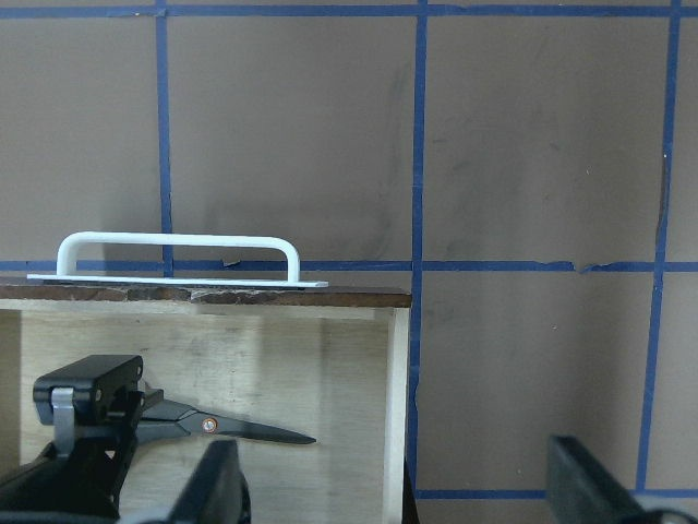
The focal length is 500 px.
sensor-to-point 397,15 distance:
18.4 in.
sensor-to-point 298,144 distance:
19.0 in.
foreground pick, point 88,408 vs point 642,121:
Point 88,408.
